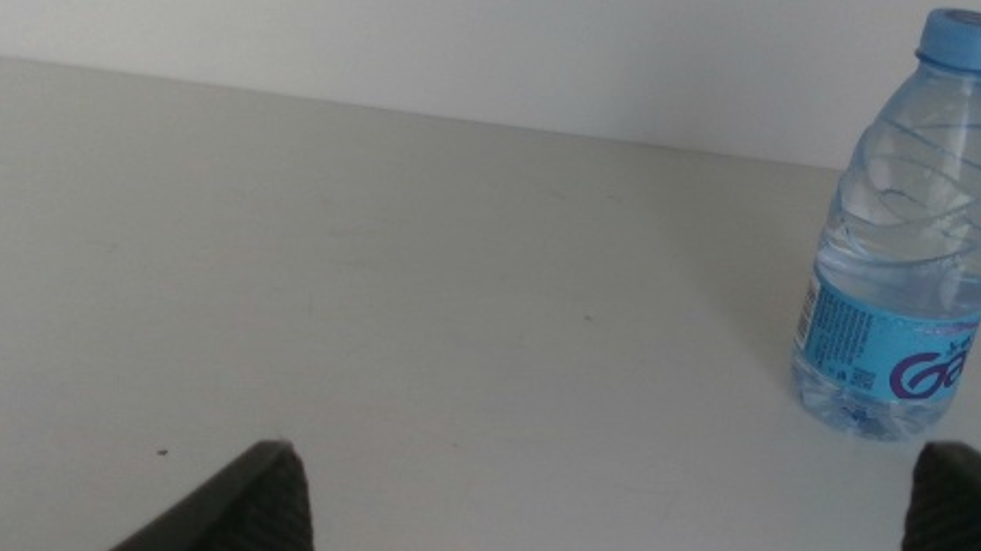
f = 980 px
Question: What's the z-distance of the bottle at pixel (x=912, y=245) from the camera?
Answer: 13.7 inches.

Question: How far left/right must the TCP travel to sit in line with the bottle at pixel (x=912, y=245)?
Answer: Right: 4.6 inches.

